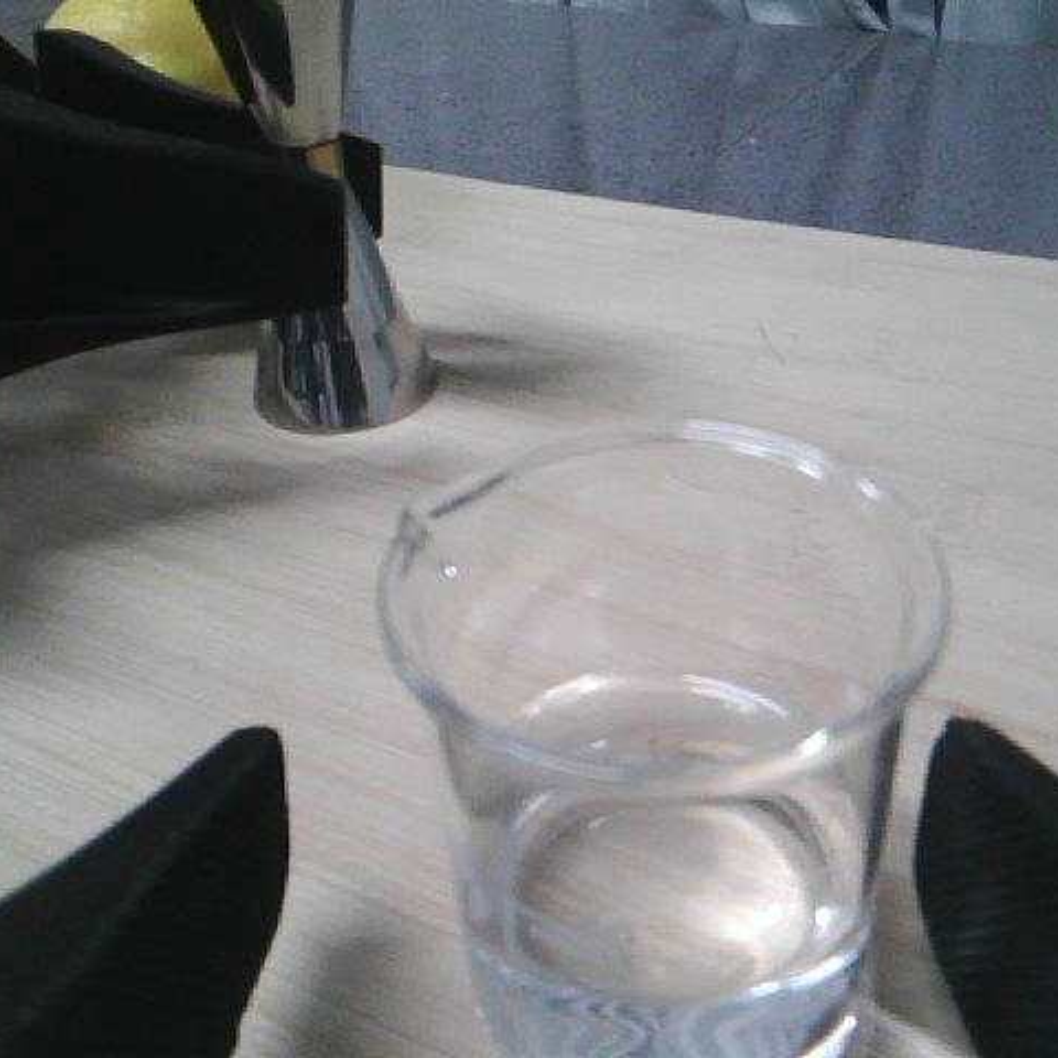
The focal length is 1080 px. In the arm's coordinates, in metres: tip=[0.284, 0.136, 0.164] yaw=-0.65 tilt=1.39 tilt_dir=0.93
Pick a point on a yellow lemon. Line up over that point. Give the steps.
Yellow lemon: pixel (164, 34)
Spot straight below the gripper: (640, 940)
Error right in the image ≈ -0.120 m
Error up in the image ≈ 0.244 m
Image right, in the arm's axes = (cos(yaw), sin(yaw)) = (cos(-0.65), sin(-0.65)) = (0.796, -0.605)
Image up, in the arm's axes = (-sin(yaw), cos(yaw)) = (0.605, 0.796)
Move = error right * image right + error up * image up = -0.120 * (0.796, -0.605) + 0.244 * (0.605, 0.796) = (0.052, 0.267) m
Goal = tip + move = (0.284, 0.136) + (0.052, 0.267) = (0.336, 0.403) m
Distance to move = sqrt(0.052^2 + 0.267^2) = 0.272 m
Already lined up (within 0.02 m)? 0.272 >= 0.02, so no
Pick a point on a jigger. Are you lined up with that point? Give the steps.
Jigger: pixel (344, 364)
Spot straight below the gripper: (640, 940)
Error right in the image ≈ -0.056 m
Error up in the image ≈ 0.125 m
Image right, in the arm's axes = (cos(yaw), sin(yaw)) = (cos(-0.65), sin(-0.65)) = (0.796, -0.605)
Image up, in the arm's axes = (-sin(yaw), cos(yaw)) = (0.605, 0.796)
Move = error right * image right + error up * image up = -0.056 * (0.796, -0.605) + 0.125 * (0.605, 0.796) = (0.031, 0.133) m
Goal = tip + move = (0.284, 0.136) + (0.031, 0.133) = (0.315, 0.269) m
Distance to move = sqrt(0.031^2 + 0.133^2) = 0.137 m
Lined up (within 0.02 m)? 0.137 >= 0.02, so no
